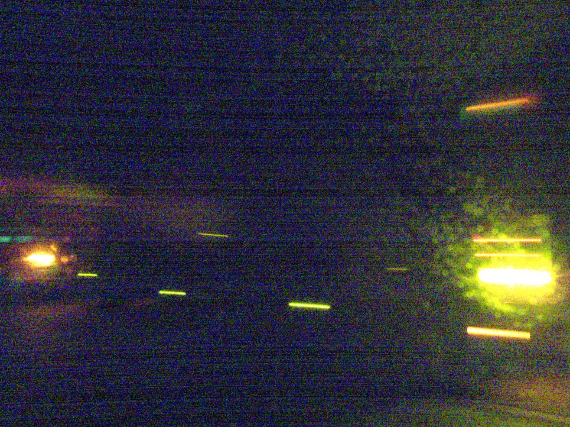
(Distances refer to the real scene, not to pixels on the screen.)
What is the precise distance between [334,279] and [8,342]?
198 inches

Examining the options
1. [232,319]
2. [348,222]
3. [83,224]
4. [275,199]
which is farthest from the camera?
[83,224]

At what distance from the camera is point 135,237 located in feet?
28.9

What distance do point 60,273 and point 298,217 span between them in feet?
23.9

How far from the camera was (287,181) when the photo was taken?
6270 mm

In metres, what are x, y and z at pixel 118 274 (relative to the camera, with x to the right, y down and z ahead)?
(-3.35, 1.20, 8.76)

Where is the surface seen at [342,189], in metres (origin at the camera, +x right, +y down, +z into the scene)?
(0.79, -0.31, 5.77)

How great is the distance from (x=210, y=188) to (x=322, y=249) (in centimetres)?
255

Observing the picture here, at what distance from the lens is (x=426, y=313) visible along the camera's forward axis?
4.99m

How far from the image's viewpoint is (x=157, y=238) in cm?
902

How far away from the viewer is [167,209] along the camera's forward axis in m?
7.92

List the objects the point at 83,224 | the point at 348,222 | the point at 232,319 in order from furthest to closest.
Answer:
the point at 83,224 → the point at 232,319 → the point at 348,222

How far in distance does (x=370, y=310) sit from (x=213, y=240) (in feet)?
9.66

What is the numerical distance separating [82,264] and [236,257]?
18.9ft

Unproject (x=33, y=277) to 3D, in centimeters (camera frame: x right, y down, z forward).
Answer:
(-628, 154, 1094)

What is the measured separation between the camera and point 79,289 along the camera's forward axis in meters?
12.9

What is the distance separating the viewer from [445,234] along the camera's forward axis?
481 cm

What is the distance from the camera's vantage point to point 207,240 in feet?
24.0

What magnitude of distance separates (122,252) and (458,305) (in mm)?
6864

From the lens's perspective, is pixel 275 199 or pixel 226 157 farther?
pixel 226 157

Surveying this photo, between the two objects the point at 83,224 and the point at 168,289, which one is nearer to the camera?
the point at 168,289

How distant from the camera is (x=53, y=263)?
34.1 ft

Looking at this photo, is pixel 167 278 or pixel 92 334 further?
pixel 167 278
